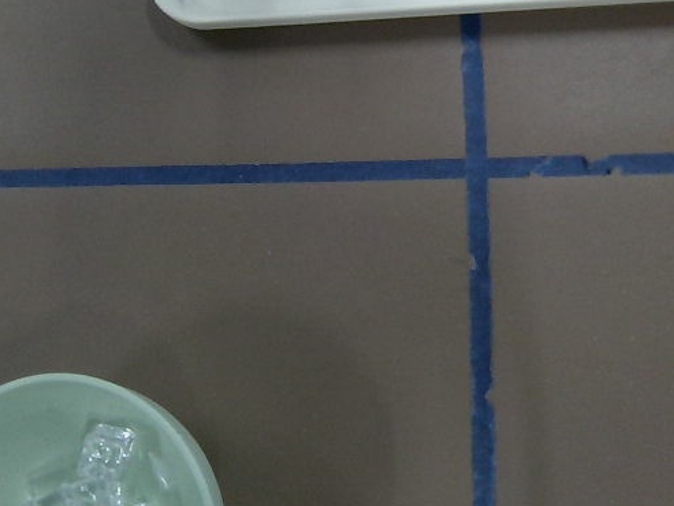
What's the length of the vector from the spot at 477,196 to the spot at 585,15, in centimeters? Approx. 10.1 centimeters
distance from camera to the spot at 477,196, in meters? Approx. 0.292 meters
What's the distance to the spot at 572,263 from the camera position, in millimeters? Approx. 282 millimeters
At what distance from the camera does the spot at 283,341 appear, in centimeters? Approx. 29.6 centimeters
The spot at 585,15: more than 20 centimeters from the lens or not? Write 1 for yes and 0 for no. 1
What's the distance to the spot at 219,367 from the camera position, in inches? Approx. 11.8 inches
